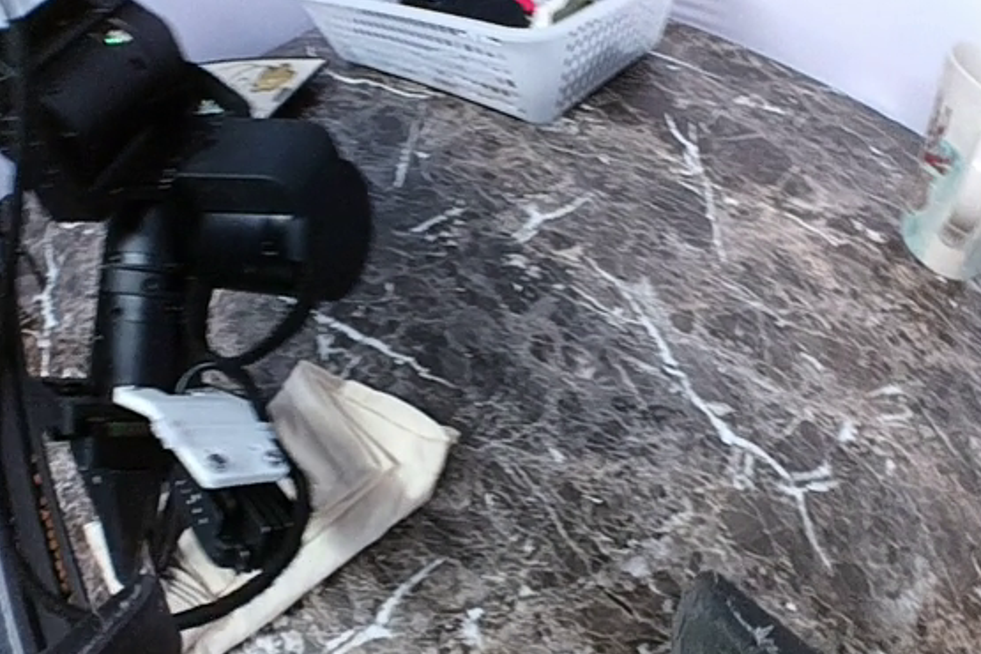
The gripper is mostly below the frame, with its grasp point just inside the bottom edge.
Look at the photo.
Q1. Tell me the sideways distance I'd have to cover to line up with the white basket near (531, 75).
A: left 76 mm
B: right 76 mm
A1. B

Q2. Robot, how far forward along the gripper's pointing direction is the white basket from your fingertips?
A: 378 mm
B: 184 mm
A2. A

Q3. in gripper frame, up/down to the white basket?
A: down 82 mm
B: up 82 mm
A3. B

